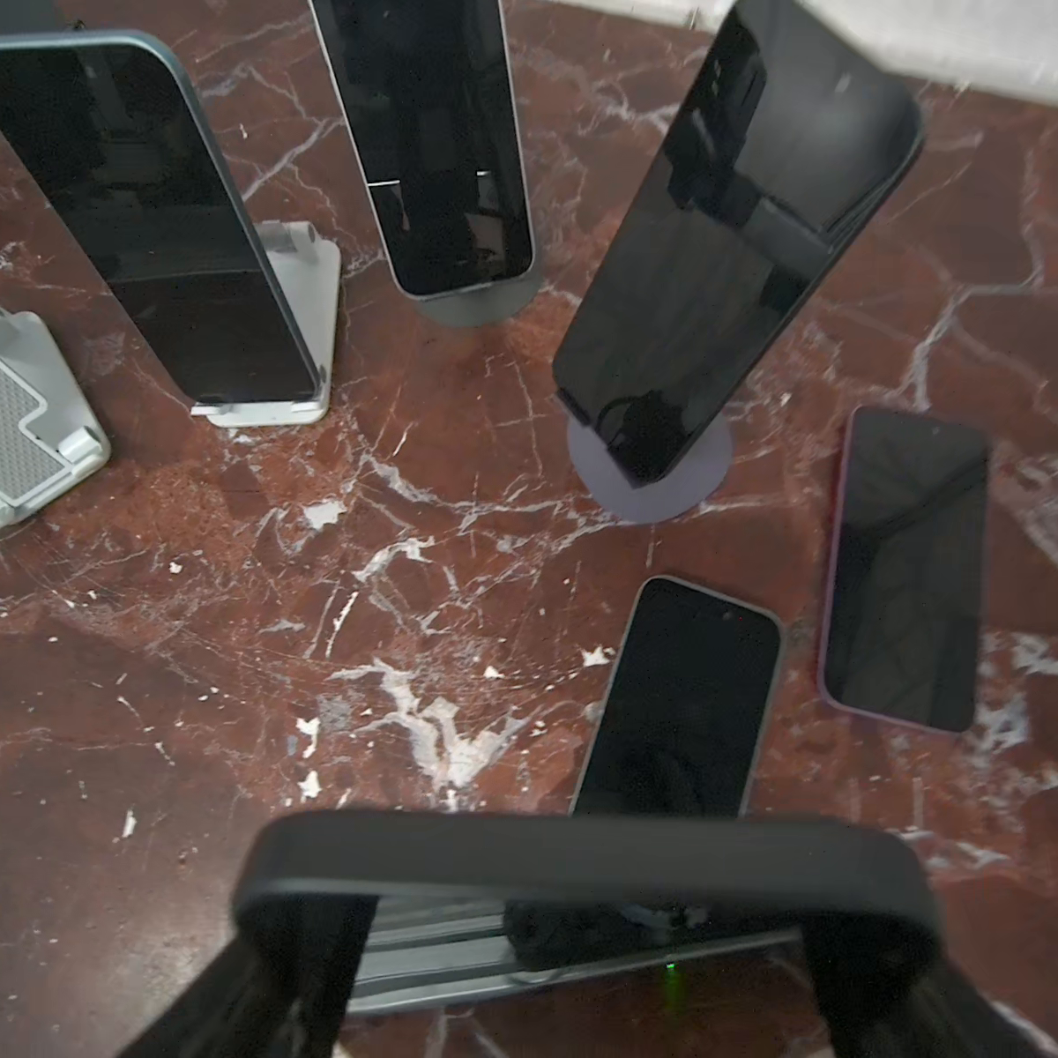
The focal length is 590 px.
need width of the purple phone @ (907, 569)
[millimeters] approximately 73 mm
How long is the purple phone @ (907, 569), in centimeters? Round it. approximately 15 cm
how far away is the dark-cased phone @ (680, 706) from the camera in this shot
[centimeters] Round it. approximately 27 cm
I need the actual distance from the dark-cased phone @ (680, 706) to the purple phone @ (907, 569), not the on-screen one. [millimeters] approximately 129 mm
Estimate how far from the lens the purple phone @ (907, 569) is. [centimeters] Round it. approximately 29 cm
